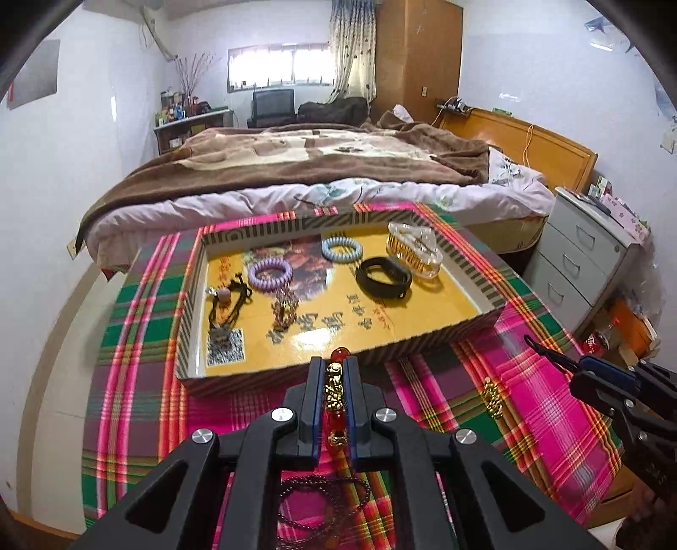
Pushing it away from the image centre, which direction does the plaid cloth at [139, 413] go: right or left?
left

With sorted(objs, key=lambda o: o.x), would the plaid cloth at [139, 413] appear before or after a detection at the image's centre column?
before

